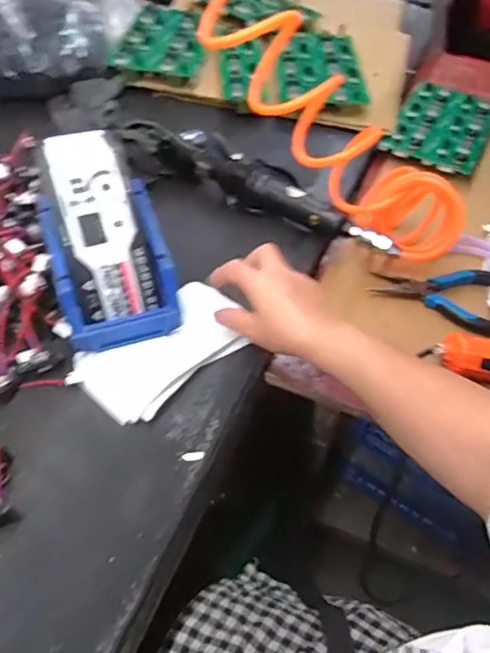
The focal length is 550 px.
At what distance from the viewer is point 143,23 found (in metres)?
0.88

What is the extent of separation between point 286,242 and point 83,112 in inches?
13.03

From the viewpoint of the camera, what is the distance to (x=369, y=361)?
1.384ft

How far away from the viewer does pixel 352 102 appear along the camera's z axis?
778mm

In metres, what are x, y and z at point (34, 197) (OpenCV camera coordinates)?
(-0.208, -0.128, 0.549)

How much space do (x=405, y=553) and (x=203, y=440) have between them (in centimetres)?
74.9

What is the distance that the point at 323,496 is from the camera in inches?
43.96

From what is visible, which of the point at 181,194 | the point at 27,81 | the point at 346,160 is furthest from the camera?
the point at 27,81

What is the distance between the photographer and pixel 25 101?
78.3 centimetres

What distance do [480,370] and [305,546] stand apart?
74.8 centimetres

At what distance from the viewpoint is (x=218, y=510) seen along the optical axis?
1126 mm

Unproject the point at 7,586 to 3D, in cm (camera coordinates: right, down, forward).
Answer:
(-16.5, 18.2, 38.5)

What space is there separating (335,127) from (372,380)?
49.0 centimetres

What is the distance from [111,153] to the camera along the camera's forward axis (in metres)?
0.52

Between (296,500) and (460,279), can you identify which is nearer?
(460,279)

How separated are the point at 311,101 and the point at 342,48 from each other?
0.37 m

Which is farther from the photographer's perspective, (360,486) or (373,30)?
(360,486)

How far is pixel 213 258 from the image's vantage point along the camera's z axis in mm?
675

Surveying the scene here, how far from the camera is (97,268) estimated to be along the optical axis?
1.650ft

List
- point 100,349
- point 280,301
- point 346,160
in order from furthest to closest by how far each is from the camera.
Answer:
1. point 346,160
2. point 100,349
3. point 280,301

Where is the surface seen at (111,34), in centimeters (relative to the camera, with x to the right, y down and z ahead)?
(-21.2, -46.7, 88.3)

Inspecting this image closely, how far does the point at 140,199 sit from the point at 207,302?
0.389 feet

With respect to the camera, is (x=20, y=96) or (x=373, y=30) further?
(x=373, y=30)
